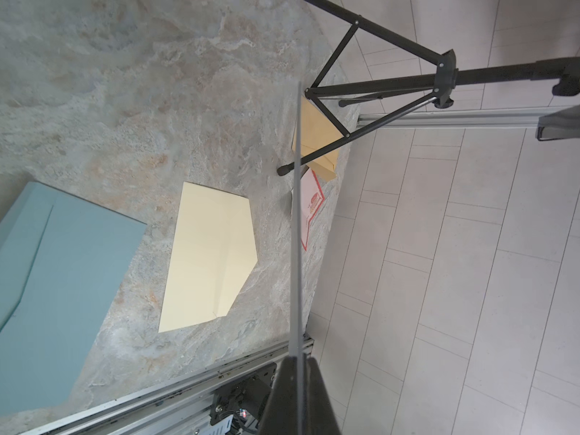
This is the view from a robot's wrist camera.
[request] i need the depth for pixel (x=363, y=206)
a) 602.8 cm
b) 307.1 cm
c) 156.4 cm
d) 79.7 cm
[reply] d
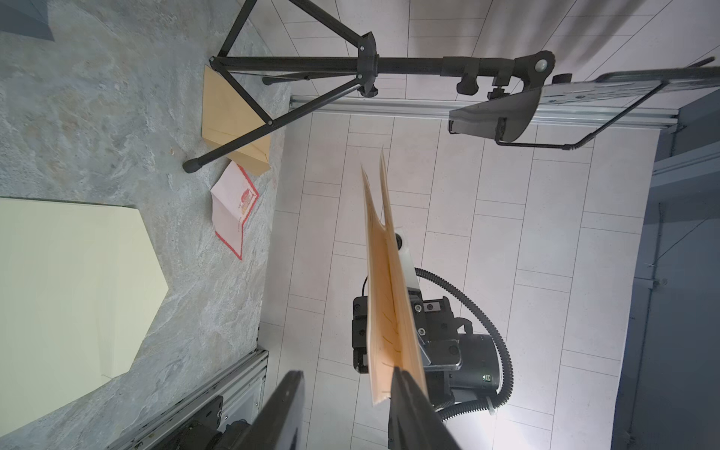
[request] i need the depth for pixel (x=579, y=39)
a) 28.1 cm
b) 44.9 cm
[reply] b
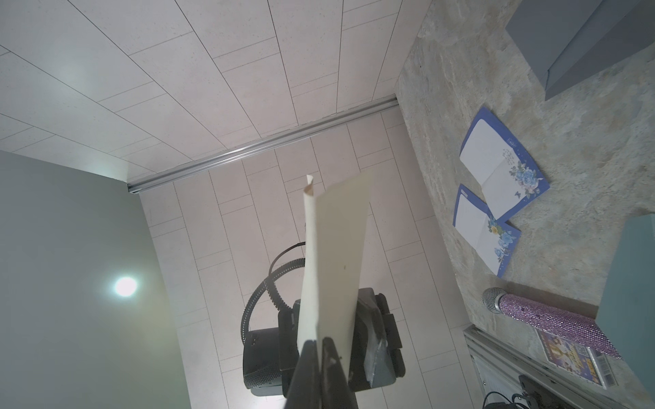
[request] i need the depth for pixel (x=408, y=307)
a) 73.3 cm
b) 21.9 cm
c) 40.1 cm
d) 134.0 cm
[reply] a
